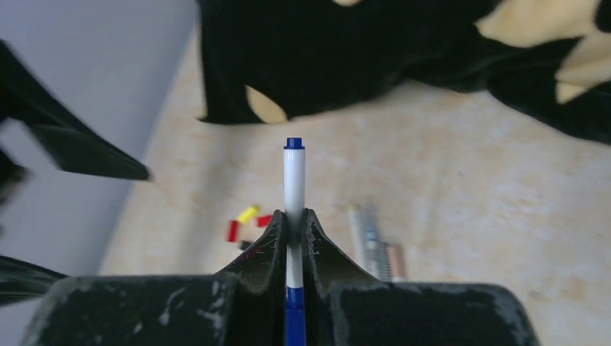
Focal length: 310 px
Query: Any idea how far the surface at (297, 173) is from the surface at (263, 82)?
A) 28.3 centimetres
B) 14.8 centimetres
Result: A
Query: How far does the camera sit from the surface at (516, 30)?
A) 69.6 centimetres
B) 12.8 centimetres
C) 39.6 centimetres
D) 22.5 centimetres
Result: D
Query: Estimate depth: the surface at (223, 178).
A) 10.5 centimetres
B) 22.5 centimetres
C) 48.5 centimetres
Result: C
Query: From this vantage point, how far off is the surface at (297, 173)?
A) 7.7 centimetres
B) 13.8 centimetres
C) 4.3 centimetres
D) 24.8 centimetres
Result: B
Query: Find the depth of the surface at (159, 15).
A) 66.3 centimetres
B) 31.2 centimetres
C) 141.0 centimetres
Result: A
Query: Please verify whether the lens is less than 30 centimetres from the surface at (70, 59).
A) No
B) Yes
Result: A
